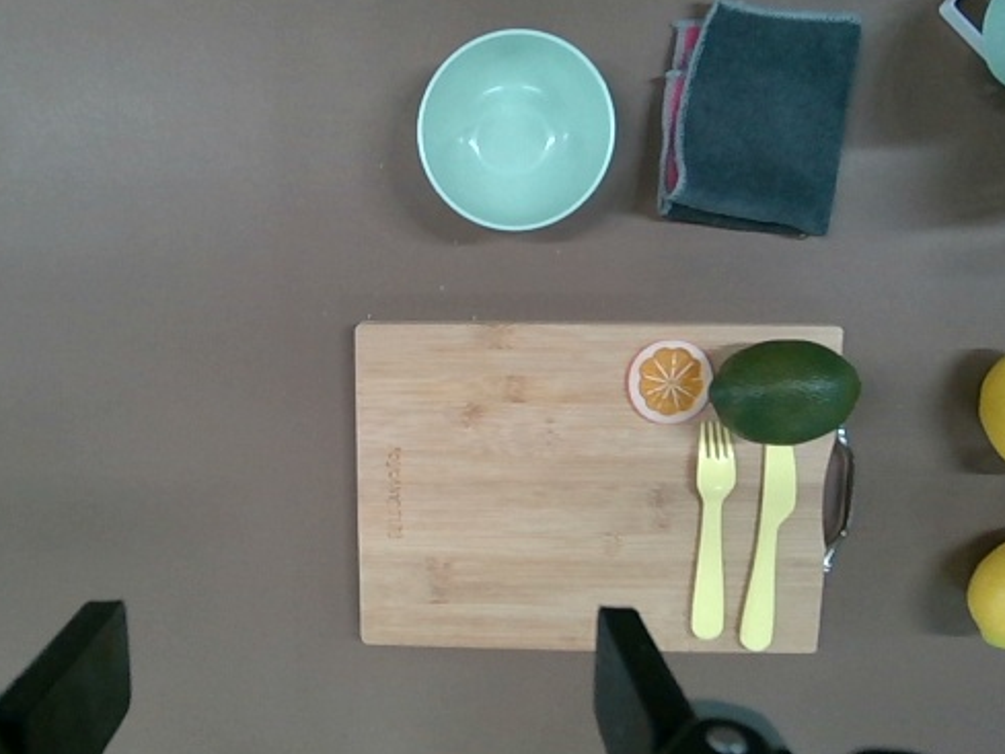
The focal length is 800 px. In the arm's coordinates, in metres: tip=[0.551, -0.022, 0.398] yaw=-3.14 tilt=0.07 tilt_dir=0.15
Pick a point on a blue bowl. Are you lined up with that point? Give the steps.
Blue bowl: at (514, 118)
Where the gripper would land: (440, 350)
Gap right in the image ≈ 0.050 m
Gap up in the image ≈ 0.157 m
Image right, in the arm's axes = (cos(yaw), sin(yaw)) = (cos(-3.14), sin(-3.14)) = (-1.000, -0.002)
Image up, in the arm's axes = (-sin(yaw), cos(yaw)) = (0.002, -1.000)
Move = gap right · image right + gap up · image up = 0.050 · (-1.000, -0.002) + 0.157 · (0.002, -1.000) = (-0.050, -0.157) m
New position = tip + move = (0.551, -0.022) + (-0.050, -0.157) = (0.501, -0.179) m
Distance to move = √((-0.050)² + (-0.157)²) = 0.165 m
Lined up (within 0.02 m)? 0.165 ≥ 0.02, so no
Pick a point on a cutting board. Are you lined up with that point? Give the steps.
Cutting board: at (525, 506)
Where the gripper would land: (440, 350)
Gap right in the image ≈ 0.060 m
Gap up in the image ≈ -0.112 m
Image right, in the arm's axes = (cos(yaw), sin(yaw)) = (cos(-3.14), sin(-3.14)) = (-1.000, -0.002)
Image up, in the arm's axes = (-sin(yaw), cos(yaw)) = (0.002, -1.000)
Move = gap right · image right + gap up · image up = 0.060 · (-1.000, -0.002) + (-0.112) · (0.002, -1.000) = (-0.060, 0.112) m
New position = tip + move = (0.551, -0.022) + (-0.060, 0.112) = (0.491, 0.090) m
Distance to move = √((-0.060)² + 0.112²) = 0.127 m
Lined up (within 0.02 m)? 0.127 ≥ 0.02, so no
